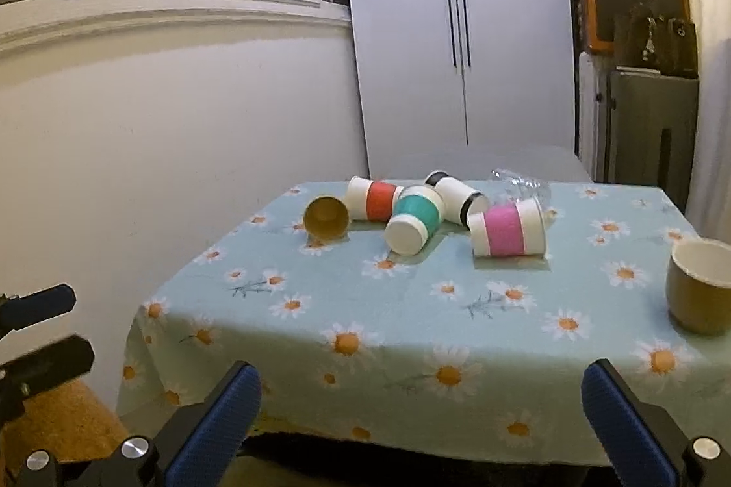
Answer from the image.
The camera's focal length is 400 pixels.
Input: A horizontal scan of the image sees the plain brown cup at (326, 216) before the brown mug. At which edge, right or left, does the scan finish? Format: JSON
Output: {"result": "right"}
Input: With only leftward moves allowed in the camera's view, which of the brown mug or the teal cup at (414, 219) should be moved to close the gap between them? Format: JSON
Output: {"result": "the brown mug"}
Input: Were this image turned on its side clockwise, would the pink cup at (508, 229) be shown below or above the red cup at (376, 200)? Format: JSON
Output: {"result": "below"}
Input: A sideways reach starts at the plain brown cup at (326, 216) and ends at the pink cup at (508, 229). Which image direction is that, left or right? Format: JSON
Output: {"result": "right"}
